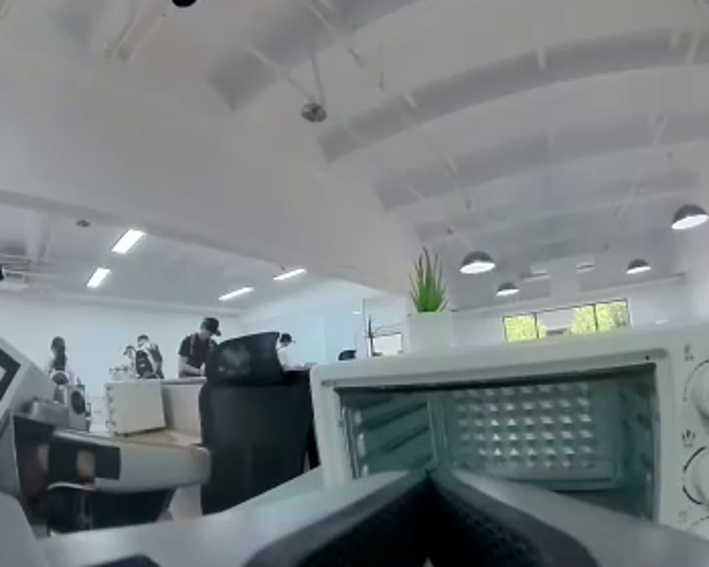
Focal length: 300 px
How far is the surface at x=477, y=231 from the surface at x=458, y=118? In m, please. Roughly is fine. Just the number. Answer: 2.1
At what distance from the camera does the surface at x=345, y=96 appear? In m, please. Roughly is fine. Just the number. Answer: 2.9
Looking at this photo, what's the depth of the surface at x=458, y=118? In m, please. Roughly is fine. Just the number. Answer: 3.1
